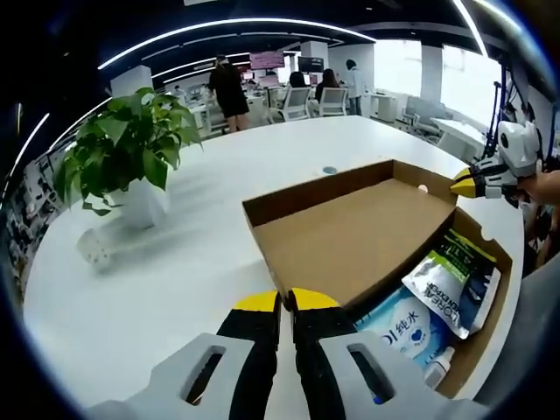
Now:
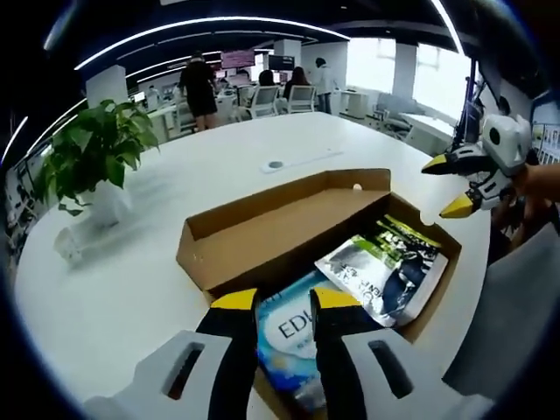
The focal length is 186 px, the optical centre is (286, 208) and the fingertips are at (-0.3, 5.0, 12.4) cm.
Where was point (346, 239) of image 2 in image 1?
[425, 254]
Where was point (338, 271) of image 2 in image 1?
[422, 287]
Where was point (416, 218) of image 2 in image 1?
[477, 233]
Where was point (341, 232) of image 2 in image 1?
[423, 248]
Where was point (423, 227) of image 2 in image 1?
[482, 242]
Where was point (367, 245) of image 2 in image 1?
[441, 260]
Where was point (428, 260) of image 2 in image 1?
[487, 274]
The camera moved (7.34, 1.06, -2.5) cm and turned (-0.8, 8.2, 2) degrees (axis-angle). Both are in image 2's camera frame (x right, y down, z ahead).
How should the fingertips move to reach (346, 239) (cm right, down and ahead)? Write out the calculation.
In image 1: (425, 254)
Lens distortion: too large to triangulate
Depth ≈ 24.0 cm
Right of the camera ≈ 8.0 cm
Down from the camera ≈ 4.2 cm
Offset = (right, down, depth) - fingertips = (8.0, 4.2, 24.0) - (-0.3, 5.0, 12.4) = (8.3, -0.8, 11.6) cm
Is that point where the fingertips would close? no
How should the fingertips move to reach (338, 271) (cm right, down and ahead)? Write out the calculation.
In image 1: (422, 287)
Lens distortion: too large to triangulate
Depth ≈ 19.8 cm
Right of the camera ≈ 5.9 cm
Down from the camera ≈ 7.2 cm
Offset = (right, down, depth) - fingertips = (5.9, 7.2, 19.8) - (-0.3, 5.0, 12.4) = (6.2, 2.2, 7.4) cm
Is that point where the fingertips would close? no
